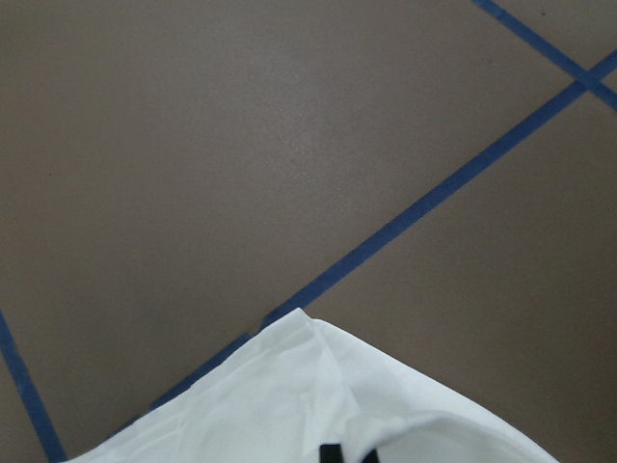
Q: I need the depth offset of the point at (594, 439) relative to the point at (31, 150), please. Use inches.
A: -4.4 inches
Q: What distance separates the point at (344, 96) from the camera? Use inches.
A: 12.1 inches
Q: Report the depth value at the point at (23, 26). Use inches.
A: 14.8 inches
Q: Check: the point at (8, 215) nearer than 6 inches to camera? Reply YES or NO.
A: NO
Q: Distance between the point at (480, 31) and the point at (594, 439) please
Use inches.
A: 10.2 inches
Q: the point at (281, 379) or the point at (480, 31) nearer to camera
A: the point at (281, 379)
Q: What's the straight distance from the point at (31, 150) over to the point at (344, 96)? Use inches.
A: 9.2 inches
